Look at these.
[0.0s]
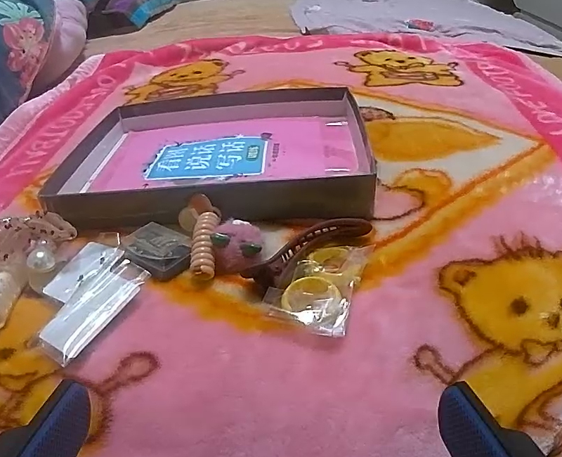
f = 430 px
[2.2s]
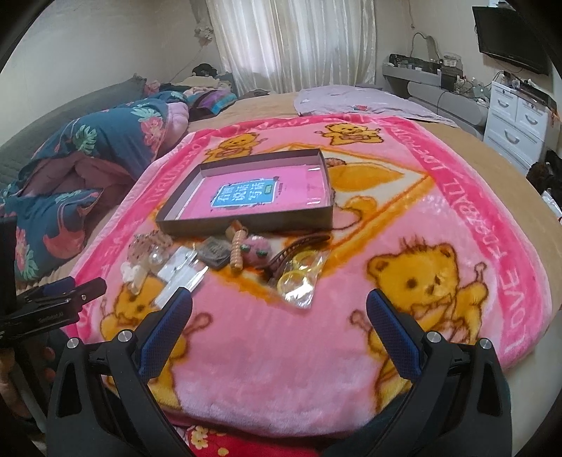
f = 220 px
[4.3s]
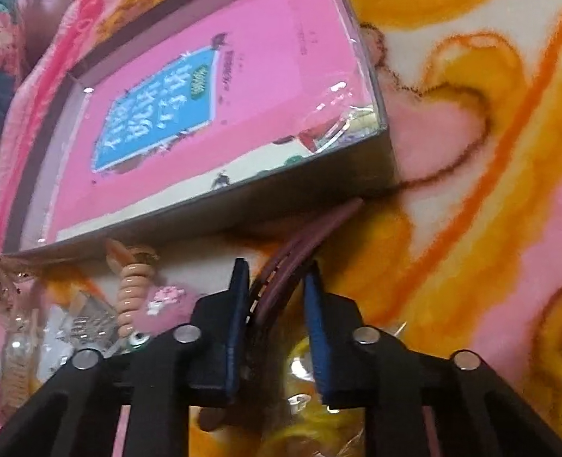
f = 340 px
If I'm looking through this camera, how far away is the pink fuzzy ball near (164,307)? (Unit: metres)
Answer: 0.132
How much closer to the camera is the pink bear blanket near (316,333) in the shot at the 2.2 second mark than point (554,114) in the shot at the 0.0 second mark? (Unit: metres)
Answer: 0.321
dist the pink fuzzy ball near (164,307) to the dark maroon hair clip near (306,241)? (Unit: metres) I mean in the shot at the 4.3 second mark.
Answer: 0.066
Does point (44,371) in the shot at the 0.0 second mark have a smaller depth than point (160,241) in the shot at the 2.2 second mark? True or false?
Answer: True.
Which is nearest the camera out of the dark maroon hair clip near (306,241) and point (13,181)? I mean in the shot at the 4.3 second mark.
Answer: dark maroon hair clip near (306,241)
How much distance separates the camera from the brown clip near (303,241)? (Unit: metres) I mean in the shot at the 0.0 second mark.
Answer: 0.301
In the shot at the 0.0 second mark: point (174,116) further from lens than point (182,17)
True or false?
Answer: False.
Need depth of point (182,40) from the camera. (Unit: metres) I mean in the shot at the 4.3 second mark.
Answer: 0.257
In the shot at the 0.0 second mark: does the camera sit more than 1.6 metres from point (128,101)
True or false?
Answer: False.
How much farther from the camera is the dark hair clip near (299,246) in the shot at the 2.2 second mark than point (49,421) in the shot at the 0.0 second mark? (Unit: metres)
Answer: 0.190
